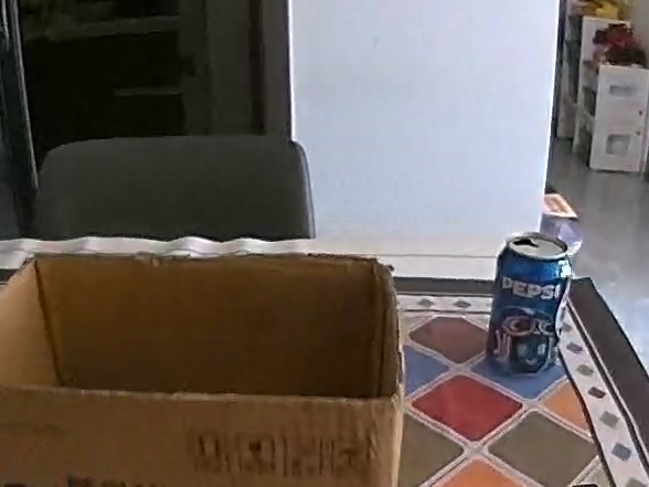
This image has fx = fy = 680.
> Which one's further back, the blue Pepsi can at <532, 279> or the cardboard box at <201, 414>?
The blue Pepsi can is the more distant one.
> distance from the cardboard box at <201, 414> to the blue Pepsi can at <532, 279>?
Estimated: 31.9 centimeters.
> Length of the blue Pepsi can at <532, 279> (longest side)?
I'd guess 11.6 centimeters.
